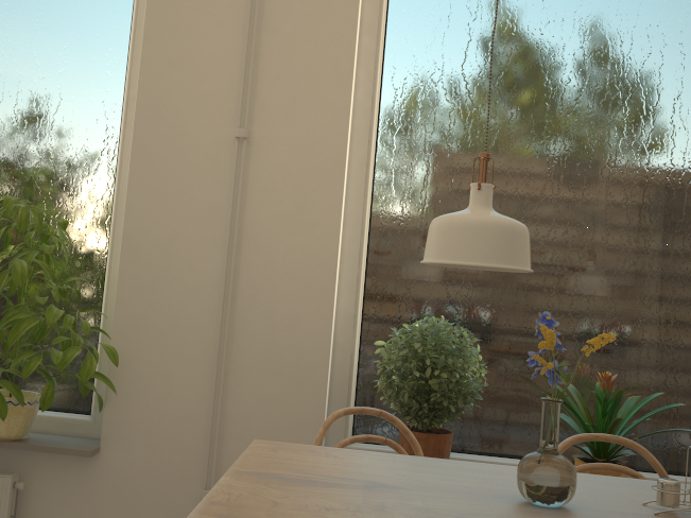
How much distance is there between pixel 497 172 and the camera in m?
3.45

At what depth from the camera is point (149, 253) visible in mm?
3317

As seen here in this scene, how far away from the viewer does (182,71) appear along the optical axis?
333 cm

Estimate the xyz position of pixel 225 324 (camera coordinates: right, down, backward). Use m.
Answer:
(-0.42, 0.23, -3.30)

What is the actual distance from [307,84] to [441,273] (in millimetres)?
836

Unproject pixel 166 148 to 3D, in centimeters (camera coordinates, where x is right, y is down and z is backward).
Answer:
(-64, -40, -333)

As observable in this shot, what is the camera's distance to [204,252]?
10.9ft

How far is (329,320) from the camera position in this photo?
10.8ft

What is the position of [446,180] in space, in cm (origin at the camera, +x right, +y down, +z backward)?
(37, -29, -345)

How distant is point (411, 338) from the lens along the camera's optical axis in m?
3.14

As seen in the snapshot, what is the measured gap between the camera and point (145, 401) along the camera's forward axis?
3300 mm

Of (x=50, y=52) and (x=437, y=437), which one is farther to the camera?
(x=50, y=52)

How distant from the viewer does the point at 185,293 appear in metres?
3.30

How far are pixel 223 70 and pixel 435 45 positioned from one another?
31.3 inches

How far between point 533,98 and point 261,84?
996mm

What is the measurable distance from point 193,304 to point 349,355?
589mm

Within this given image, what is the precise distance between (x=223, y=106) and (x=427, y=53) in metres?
0.79

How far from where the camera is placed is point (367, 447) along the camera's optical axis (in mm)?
3416

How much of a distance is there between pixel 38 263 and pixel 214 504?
70.1 inches

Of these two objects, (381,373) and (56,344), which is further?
(56,344)

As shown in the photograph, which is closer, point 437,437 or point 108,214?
point 437,437
